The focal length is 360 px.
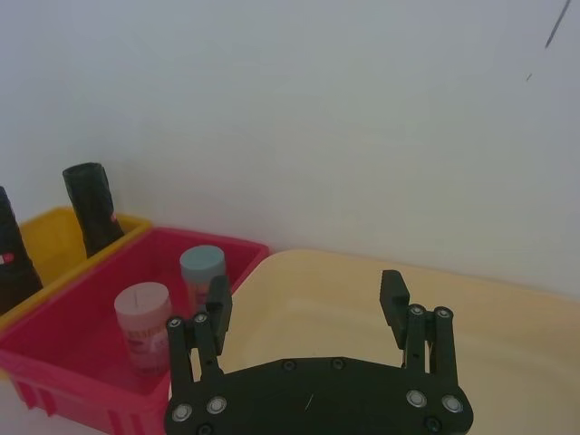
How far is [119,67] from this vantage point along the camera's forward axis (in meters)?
0.44

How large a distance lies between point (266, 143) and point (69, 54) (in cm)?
29.3

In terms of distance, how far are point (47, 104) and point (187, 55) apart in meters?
0.26

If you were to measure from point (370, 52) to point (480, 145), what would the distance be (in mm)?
132

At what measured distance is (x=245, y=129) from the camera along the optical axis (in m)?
0.41

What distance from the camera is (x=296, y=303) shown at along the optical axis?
0.45m

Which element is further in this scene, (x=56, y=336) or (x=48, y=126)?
(x=48, y=126)

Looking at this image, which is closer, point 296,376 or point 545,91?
point 296,376

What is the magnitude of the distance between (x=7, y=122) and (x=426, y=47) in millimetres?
617

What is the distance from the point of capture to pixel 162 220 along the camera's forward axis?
0.53 m

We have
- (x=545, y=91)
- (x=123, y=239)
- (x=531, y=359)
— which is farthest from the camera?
(x=123, y=239)

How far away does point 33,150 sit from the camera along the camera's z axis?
563mm

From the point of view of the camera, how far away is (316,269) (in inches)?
17.08

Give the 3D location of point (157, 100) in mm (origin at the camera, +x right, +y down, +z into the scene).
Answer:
(-168, -146, 442)

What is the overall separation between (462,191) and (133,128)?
415 mm

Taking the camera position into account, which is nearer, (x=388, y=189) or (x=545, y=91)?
(x=545, y=91)

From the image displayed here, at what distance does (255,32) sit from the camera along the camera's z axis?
356 mm

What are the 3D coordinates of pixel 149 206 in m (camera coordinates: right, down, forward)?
(-0.212, -0.016, 0.527)

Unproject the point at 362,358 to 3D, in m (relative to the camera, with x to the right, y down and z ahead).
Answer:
(0.076, 0.152, 0.382)

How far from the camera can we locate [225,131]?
0.42 metres

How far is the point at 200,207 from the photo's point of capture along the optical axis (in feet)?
1.60

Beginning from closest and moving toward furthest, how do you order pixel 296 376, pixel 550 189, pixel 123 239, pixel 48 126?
1. pixel 296 376
2. pixel 550 189
3. pixel 123 239
4. pixel 48 126

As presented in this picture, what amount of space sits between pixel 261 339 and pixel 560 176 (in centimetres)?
33.1
